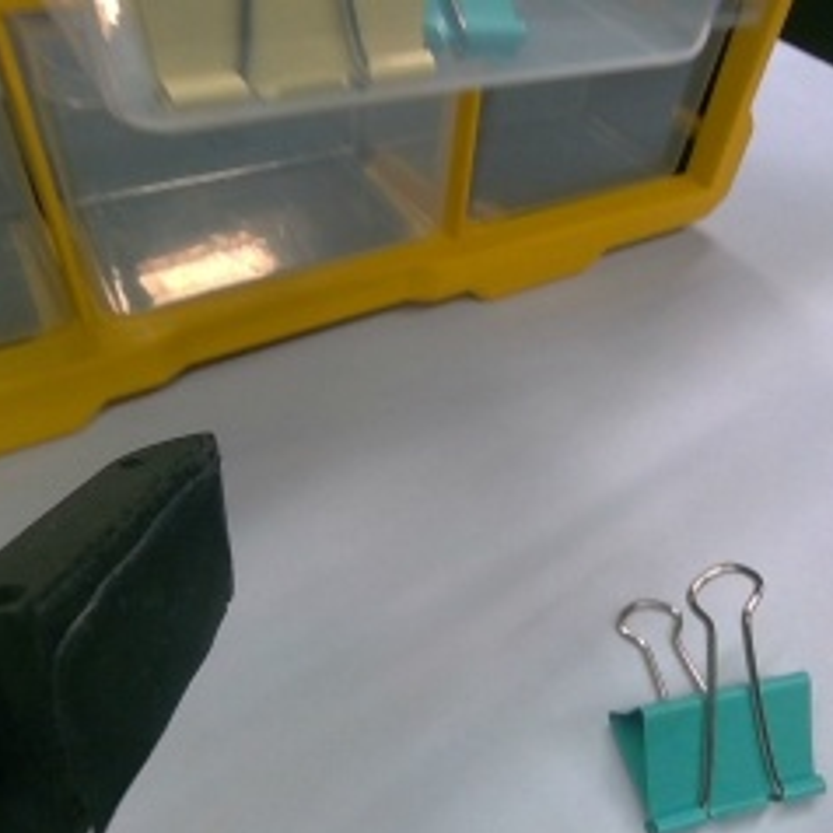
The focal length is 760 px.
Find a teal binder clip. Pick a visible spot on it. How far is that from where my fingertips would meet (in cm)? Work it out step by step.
Where the fingertips would meet: at (548, 463), depth ≈ 11.2 cm
Teal binder clip: at (712, 743), depth ≈ 16.1 cm
Forward = object depth - fingertip depth = 16.1 - 11.2 = 4.9 cm
Right of the fingertips ≈ 4.0 cm
Down from the fingertips ≈ 6.3 cm
Straight-line distance = √(forward² + right² + down²) = √(4.9² + 4.0² + 6.3²) = 8.9 cm
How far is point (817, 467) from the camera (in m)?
0.24
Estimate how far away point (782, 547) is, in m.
0.22
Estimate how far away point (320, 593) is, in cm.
18.9
